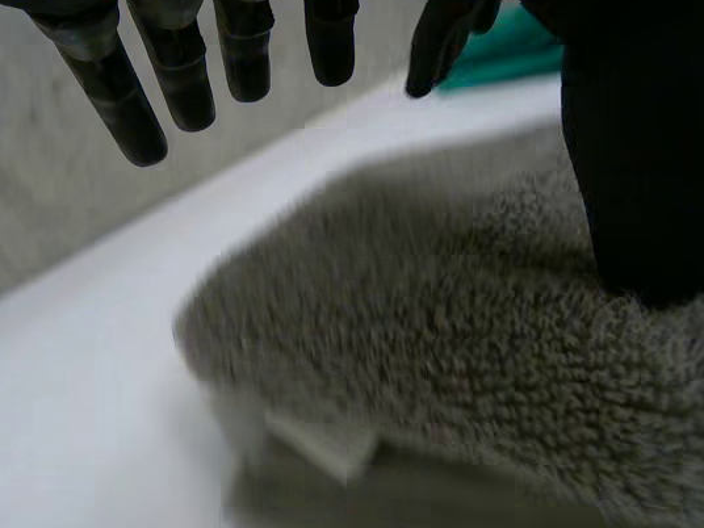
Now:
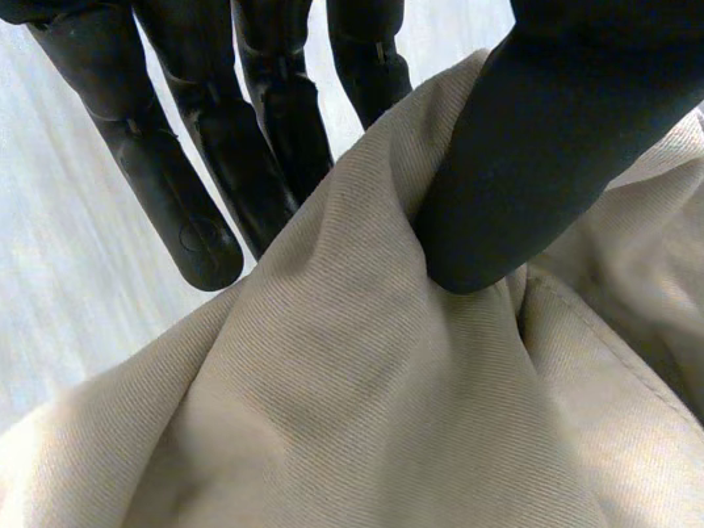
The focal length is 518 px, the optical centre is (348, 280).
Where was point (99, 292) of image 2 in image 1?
out of view
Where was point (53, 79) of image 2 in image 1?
out of view
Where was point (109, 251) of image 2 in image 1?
out of view
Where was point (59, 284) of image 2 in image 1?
out of view
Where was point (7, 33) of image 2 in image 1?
out of view
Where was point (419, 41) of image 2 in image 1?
out of view
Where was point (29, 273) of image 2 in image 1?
out of view
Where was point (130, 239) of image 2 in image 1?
out of view
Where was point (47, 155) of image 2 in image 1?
out of view
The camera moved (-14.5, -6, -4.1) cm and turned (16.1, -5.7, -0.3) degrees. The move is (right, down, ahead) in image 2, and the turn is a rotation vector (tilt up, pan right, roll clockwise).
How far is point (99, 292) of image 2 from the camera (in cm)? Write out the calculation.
Match in image 1: out of view, so can't triangulate
Estimated depth ≈ 56.5 cm
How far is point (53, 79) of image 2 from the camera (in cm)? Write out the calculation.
Match in image 1: out of view, so can't triangulate
Estimated depth ≈ 55.6 cm
